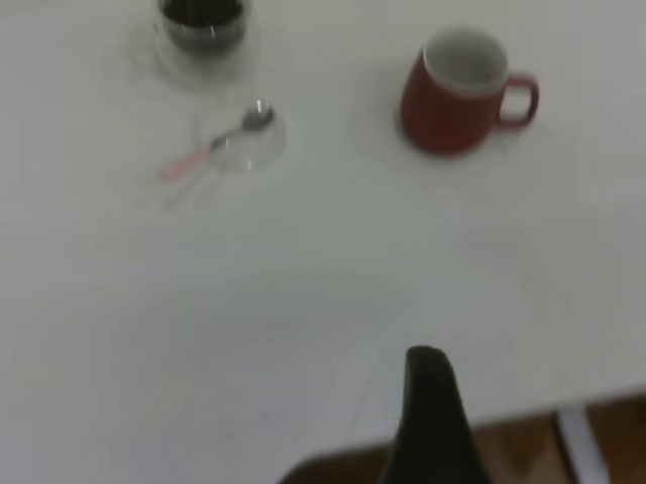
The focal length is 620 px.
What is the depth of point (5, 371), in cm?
46.8
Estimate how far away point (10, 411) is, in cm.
45.4
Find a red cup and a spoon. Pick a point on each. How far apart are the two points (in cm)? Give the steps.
Red cup: at (460, 80), depth ≈ 57.0 cm
Spoon: at (258, 116), depth ≈ 60.6 cm
Difference across the image ≈ 19.1 cm
Depth difference = 60.6 - 57.0 = 3.6 cm
Total distance = √(difference across the image² + depth difference²) = √(19.1² + 3.6²) = 19.4 cm
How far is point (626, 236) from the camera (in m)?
0.59
